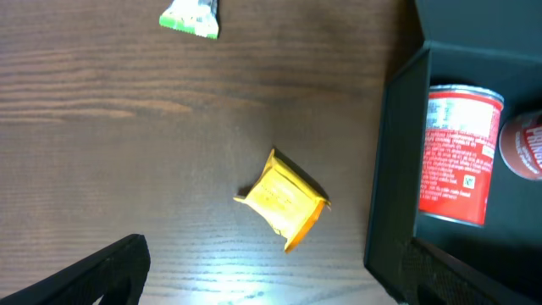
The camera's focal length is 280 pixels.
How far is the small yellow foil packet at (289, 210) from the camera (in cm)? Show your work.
True size ≈ 6.2 cm
Endpoints: (258, 180), (309, 229)
Apparent size = sqrt((309 - 258)^2 + (229 - 180)^2) = 71 px
Depth = focal length * true size / apparent size = 280 * 6.2 / 71 = 24.5 cm
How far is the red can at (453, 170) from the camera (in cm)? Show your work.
True size ≈ 10.2 cm
Endpoints: (446, 219), (468, 86)
Apparent size = sqrt((468 - 446)^2 + (219 - 86)^2) = 135 px
Depth = focal length * true size / apparent size = 280 * 10.2 / 135 = 21.2 cm
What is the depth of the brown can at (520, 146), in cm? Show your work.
True size ≈ 5.5 cm
Endpoints: (520, 115), (520, 175)
Apparent size = 175 - 115 = 60 px
Depth = focal length * true size / apparent size = 280 * 5.5 / 60 = 25.7 cm
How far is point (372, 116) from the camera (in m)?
0.28
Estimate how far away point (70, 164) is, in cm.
27.9
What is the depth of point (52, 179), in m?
0.28
